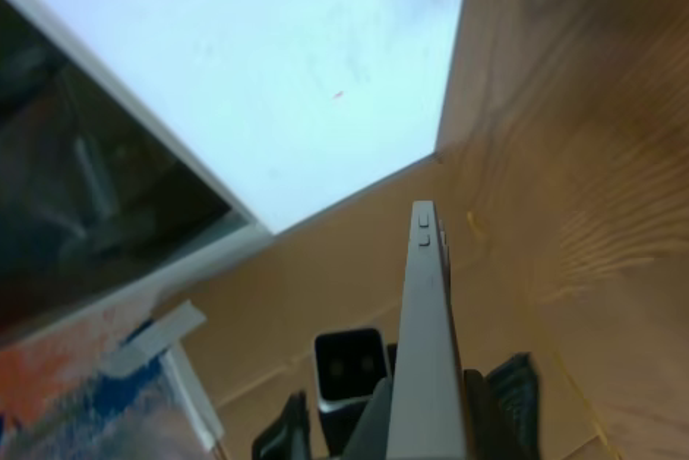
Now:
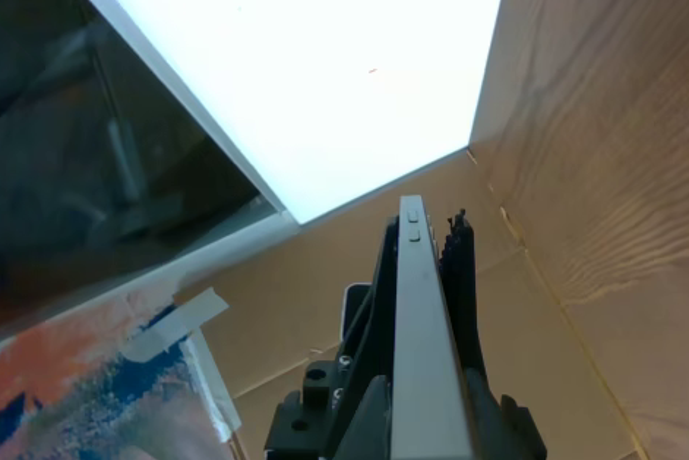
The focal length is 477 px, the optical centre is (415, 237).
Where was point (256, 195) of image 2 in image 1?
[229, 208]
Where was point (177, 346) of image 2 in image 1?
[157, 359]
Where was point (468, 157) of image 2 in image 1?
[435, 163]
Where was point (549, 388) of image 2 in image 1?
hidden
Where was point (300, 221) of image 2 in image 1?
[274, 232]
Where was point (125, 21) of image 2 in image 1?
[96, 65]
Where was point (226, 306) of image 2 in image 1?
[203, 318]
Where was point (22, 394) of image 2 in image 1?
[1, 416]
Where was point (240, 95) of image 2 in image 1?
[210, 123]
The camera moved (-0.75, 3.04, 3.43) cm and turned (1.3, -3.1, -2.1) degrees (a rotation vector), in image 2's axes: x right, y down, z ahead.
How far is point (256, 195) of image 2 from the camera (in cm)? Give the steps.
Match in image 1: (229, 208)
Lens distortion: small
Without the rotation = (229, 208) rotated by (-1.3, 3.1, 2.1) degrees = (259, 213)
Shift in y = 213 - 195 = 18 px
Pixels from centre = 213 - 237 = -24 px
Depth = (focal length * move down - pixels from centre * move ahead) / shift = (477 * 3.04 - (-24) * 3.43) / 18 = (1450.08 - (-82.32)) / 18 = 1532.4 / 18 = 85.1 cm
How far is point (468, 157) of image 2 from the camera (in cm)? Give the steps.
Match in image 1: (435, 163)
Lens distortion: small
Without the rotation = (435, 163) rotated by (-1.3, 3.1, 2.1) degrees = (463, 175)
Shift in y = 175 - 157 = 18 px
Pixels from centre = 175 - 237 = -62 px
Depth = (focal length * move down - pixels from centre * move ahead) / shift = (477 * 3.04 - (-62) * 3.43) / 18 = (1450.08 - (-212.66)) / 18 = 1662.74 / 18 = 92.4 cm
